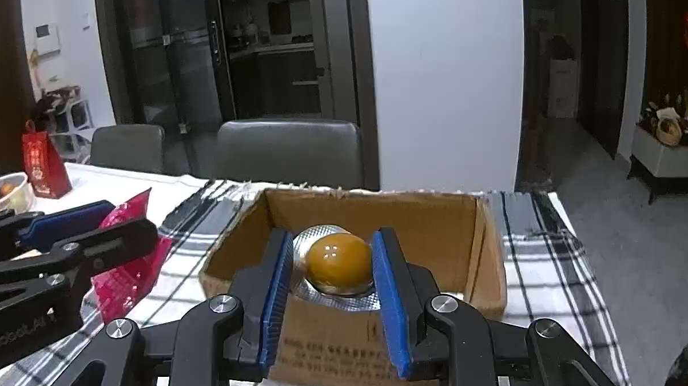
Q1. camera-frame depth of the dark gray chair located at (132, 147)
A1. Around 87.8 cm

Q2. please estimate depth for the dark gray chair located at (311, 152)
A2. Around 73.9 cm

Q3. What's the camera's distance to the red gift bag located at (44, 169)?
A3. Around 69.9 cm

